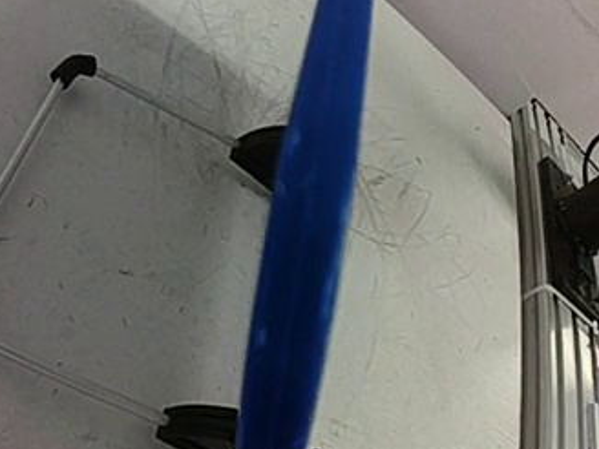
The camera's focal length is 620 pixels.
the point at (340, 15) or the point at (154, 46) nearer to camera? The point at (340, 15).
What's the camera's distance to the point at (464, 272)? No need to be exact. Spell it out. Four hundred fifty millimetres.
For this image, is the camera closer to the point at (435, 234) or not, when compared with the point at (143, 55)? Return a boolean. False
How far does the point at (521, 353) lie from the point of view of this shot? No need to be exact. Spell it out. Four hundred forty-six millimetres.
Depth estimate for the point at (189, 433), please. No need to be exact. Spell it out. Two hundred thirty-six millimetres.
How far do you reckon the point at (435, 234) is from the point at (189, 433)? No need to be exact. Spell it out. Two hundred sixty-seven millimetres.
